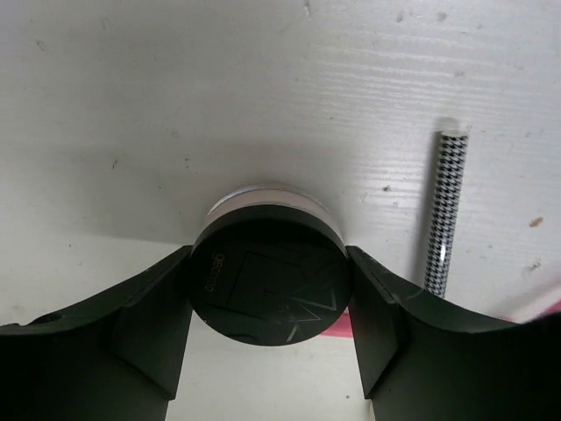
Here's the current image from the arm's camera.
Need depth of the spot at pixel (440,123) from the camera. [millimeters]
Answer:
126 mm
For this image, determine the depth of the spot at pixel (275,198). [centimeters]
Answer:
13.2 cm
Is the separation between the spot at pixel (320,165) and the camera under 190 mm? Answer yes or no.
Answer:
Yes
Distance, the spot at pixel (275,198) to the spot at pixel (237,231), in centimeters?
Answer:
2.2 cm
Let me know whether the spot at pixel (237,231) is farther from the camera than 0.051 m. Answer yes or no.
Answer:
Yes
